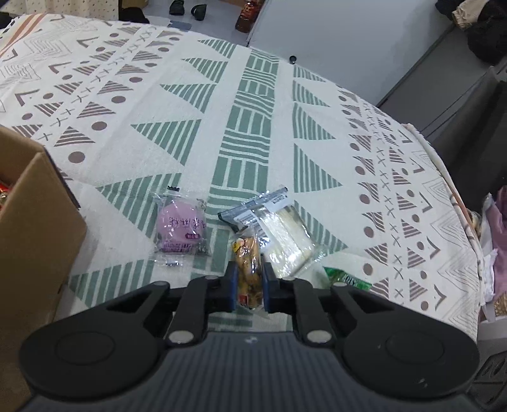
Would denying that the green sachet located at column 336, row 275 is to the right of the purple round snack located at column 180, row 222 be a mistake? yes
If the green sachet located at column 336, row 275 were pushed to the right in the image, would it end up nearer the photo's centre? no
